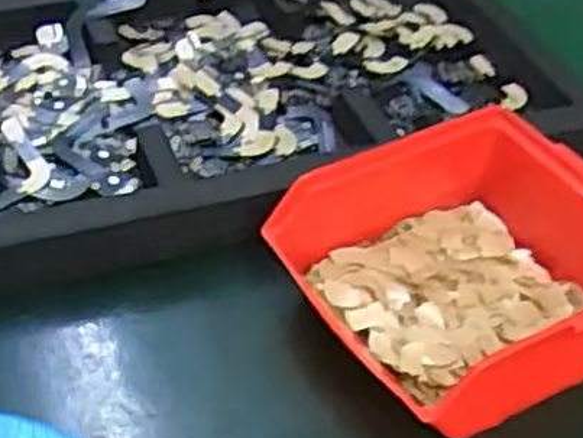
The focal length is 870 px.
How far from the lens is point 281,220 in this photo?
0.387 metres

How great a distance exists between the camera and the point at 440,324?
15.47 inches

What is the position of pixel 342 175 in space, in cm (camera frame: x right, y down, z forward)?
(2.1, -1.8, 39.3)

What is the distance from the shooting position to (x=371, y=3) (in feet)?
1.892

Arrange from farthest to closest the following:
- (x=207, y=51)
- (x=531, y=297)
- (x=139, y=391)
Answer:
(x=207, y=51) > (x=531, y=297) > (x=139, y=391)

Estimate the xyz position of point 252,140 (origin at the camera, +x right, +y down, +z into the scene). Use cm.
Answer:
(-2.2, -4.1, 47.4)

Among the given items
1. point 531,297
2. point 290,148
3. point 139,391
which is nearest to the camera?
point 139,391

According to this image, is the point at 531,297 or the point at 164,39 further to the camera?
the point at 164,39

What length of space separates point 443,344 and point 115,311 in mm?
149

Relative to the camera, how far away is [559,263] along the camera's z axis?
0.421m

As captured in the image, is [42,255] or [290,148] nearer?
[42,255]

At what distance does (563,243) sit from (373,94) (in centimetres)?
14.4

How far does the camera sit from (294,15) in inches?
21.54

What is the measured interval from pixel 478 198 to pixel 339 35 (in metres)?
0.147

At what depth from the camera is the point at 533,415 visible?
1.268ft

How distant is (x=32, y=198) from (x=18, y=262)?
5.1 cm

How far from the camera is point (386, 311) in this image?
395 millimetres

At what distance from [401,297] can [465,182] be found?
2.94 inches

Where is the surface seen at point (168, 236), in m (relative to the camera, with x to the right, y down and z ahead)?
(-0.058, 0.008, 0.411)

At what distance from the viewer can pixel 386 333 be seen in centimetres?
39.0

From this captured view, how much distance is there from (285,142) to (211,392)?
0.514ft

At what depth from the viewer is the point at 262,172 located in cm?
44.0

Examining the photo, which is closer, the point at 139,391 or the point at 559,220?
the point at 139,391
